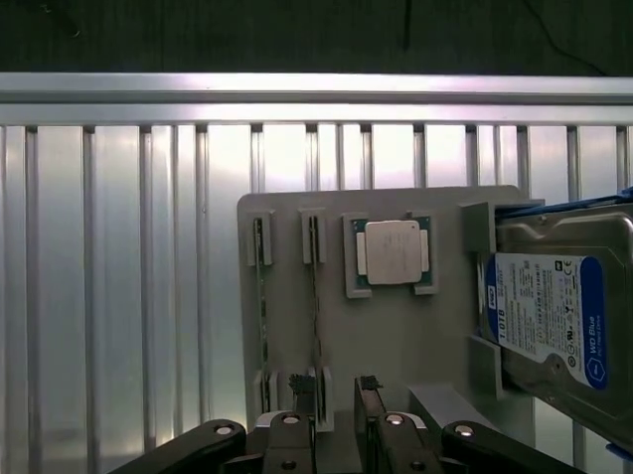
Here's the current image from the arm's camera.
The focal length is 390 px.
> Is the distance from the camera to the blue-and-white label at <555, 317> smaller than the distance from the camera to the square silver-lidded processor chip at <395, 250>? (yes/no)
yes
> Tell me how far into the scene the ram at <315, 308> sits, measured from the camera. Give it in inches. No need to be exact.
Approximately 11 inches.
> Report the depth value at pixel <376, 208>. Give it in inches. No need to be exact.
Estimated at 11 inches.
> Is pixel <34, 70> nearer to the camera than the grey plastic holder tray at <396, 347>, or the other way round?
The nearer one is the grey plastic holder tray at <396, 347>.
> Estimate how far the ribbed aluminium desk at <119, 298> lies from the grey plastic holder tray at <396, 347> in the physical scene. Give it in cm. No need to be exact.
About 20 centimetres, straight-line.
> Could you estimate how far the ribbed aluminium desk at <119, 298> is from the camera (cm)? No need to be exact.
Approximately 28 centimetres.
